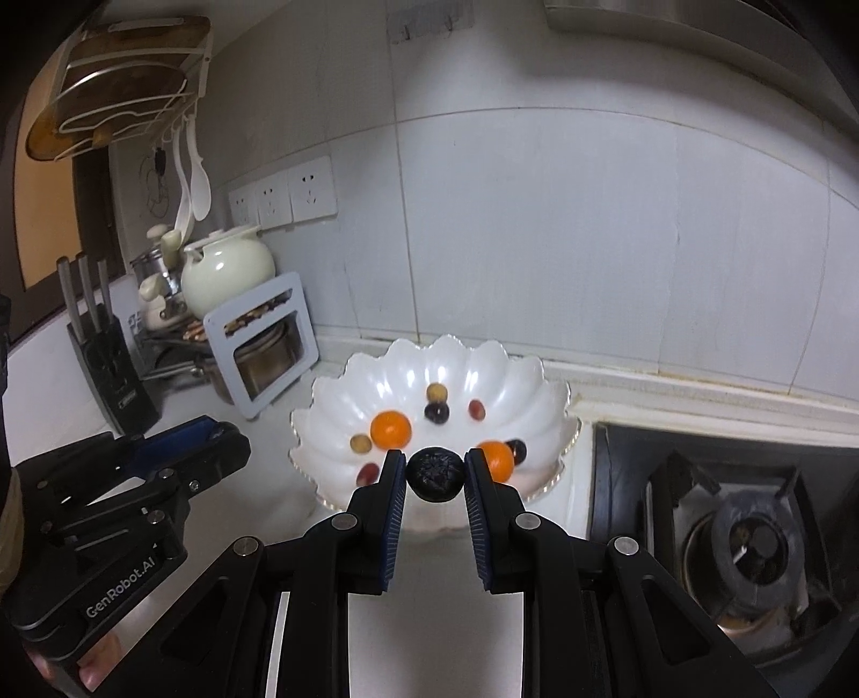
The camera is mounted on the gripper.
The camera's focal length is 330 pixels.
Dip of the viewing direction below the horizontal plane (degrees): 28
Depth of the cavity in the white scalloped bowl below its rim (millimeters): 60
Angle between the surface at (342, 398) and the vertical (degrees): 39
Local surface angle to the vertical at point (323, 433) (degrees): 35
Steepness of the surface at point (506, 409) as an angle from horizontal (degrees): 32
